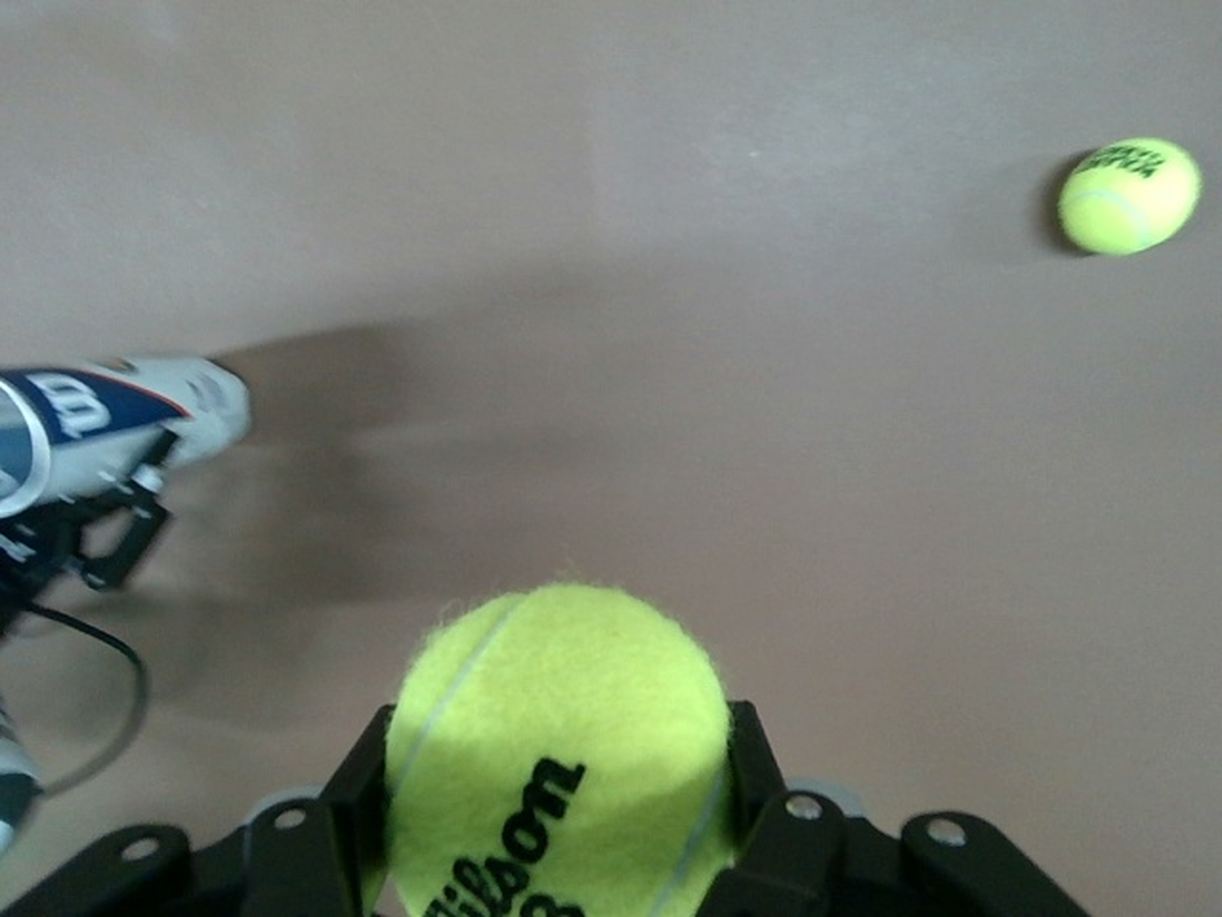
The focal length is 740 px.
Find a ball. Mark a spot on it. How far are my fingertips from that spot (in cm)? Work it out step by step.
Where the fingertips would meet: pixel (566, 730), depth ≈ 16.4 cm
Ball: pixel (558, 740), depth ≈ 11.6 cm
Ahead = object depth - fingertip depth = 11.6 - 16.4 = -4.8 cm
Right of the fingertips ≈ 0.2 cm
Down from the fingertips ≈ -1.6 cm
Distance = √(ahead² + right² + down²) = √((-4.8)² + 0.2² + (-1.6)²) = 5.1 cm
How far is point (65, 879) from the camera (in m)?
0.097
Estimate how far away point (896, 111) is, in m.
0.478
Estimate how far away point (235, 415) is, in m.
0.551
